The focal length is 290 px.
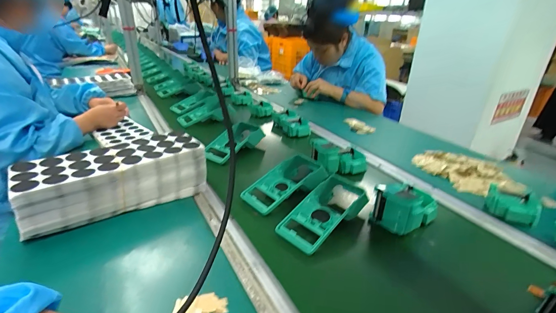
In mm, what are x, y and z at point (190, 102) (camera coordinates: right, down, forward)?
(-346, -214, 1152)

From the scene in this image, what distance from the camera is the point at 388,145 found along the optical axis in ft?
3.04

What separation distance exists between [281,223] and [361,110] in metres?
0.80

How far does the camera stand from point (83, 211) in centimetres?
49.2

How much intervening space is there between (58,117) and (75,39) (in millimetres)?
1689

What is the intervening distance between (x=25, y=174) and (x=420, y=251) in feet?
2.12

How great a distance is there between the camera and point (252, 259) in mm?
453

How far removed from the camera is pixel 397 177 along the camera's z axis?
2.350 feet

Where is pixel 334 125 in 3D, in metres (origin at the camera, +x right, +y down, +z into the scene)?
(0.208, -0.112, 1.070)

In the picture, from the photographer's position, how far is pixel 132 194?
531 millimetres

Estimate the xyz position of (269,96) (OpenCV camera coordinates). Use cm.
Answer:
(-3.9, -28.3, 137.8)

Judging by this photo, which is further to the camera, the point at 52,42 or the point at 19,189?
the point at 52,42

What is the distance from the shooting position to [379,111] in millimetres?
1185

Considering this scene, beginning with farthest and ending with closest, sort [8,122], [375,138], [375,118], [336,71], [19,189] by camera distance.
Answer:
[336,71] → [375,118] → [375,138] → [8,122] → [19,189]

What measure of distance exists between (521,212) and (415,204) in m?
0.22

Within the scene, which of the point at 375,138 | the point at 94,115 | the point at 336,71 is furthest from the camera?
the point at 336,71

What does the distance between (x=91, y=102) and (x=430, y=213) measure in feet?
3.46

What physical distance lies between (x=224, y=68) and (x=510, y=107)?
1.65 m

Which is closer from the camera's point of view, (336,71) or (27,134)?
(27,134)

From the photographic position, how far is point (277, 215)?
1.768ft

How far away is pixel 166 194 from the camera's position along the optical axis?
0.57 metres

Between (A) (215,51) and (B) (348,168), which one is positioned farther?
(A) (215,51)

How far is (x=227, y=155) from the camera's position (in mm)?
748
